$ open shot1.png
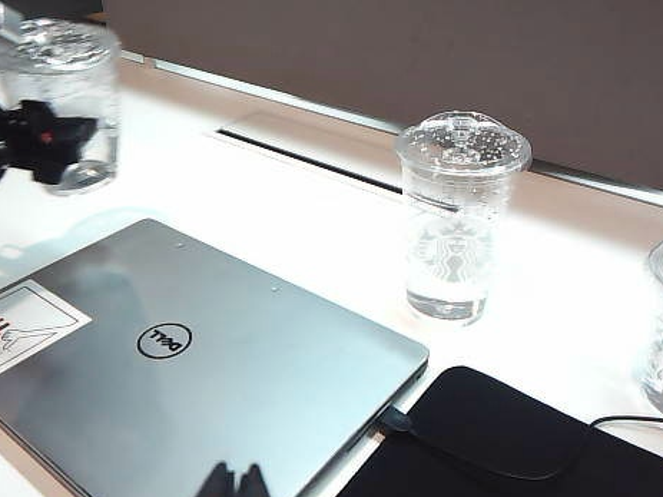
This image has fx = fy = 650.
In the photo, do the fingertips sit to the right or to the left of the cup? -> Left.
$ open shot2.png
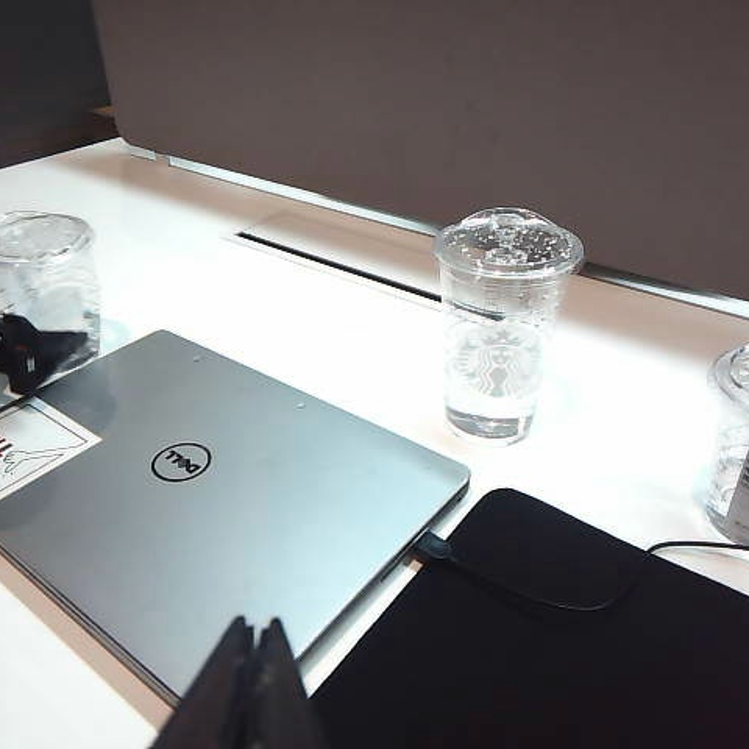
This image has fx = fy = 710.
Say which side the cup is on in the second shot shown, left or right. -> Right.
